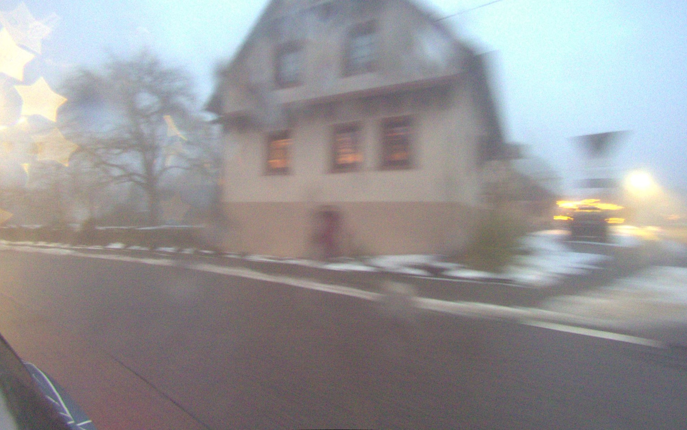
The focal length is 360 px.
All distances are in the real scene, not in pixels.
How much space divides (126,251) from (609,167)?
53.5ft

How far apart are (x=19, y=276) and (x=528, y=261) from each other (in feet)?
40.7

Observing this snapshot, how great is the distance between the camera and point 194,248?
13.5 metres

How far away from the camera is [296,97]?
1.61 metres

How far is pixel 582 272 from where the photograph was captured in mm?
7381

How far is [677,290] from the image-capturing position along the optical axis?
5.28 metres

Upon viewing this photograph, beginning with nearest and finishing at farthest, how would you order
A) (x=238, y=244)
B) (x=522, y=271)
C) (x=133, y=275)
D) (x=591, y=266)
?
(x=522, y=271) < (x=591, y=266) < (x=133, y=275) < (x=238, y=244)

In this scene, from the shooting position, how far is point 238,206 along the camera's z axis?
41.1ft

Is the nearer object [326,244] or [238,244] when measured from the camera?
[326,244]

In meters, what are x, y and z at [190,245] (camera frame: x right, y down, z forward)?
(-5.64, 1.17, 13.65)

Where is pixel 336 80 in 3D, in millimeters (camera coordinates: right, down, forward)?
(-6, -479, 1320)

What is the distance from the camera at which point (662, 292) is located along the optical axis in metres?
4.99

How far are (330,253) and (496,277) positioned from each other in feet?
17.4

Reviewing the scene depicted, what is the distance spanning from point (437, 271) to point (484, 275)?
99 cm

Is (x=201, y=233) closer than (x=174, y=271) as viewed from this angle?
No

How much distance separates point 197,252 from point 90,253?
5.11 meters

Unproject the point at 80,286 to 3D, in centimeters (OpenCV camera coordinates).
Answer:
(-553, 152, 766)

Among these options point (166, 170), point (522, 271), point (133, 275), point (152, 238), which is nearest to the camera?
point (522, 271)

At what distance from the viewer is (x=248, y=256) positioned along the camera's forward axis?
11.6 metres

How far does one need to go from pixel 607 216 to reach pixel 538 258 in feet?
26.3

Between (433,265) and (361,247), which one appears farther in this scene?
(361,247)

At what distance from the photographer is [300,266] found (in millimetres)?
9403

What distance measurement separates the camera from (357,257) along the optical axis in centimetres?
942
